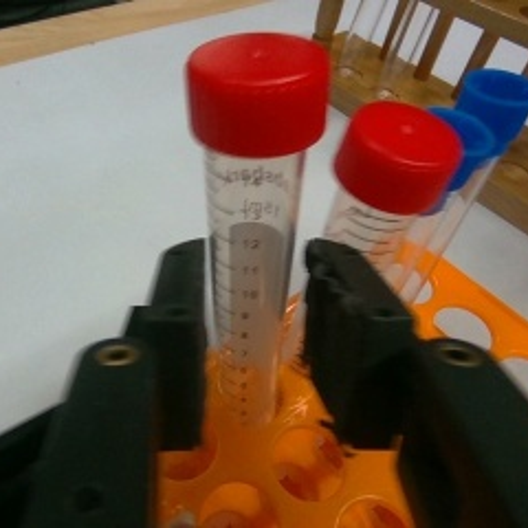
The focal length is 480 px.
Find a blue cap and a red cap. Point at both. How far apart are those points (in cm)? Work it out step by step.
Blue cap: pixel (500, 95), depth ≈ 10.7 cm
Red cap: pixel (256, 71), depth ≈ 5.7 cm
Offset in the image plane ≈ 6.2 cm
Depth offset = 10.7 − 5.7 = 5.0 cm
Straight-line distance = √(offset in the image plane² + depth offset²) = √(6.2² + 5.0²) = 8.0 cm
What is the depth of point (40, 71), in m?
0.317
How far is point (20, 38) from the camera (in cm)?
38.5
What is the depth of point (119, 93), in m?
0.305
